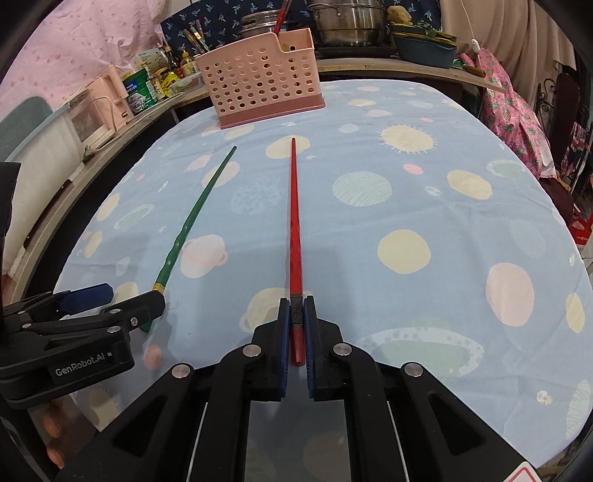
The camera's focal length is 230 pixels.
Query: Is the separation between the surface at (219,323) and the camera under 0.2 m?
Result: yes
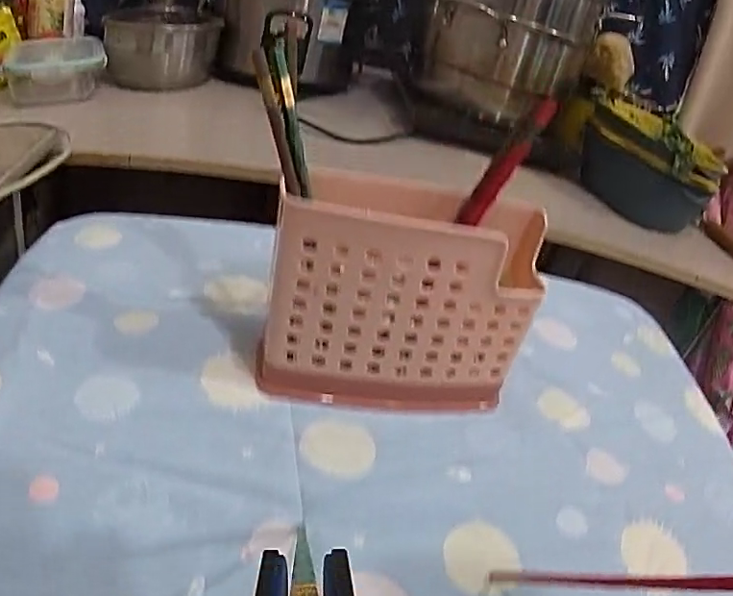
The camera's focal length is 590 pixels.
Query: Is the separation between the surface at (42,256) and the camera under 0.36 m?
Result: no
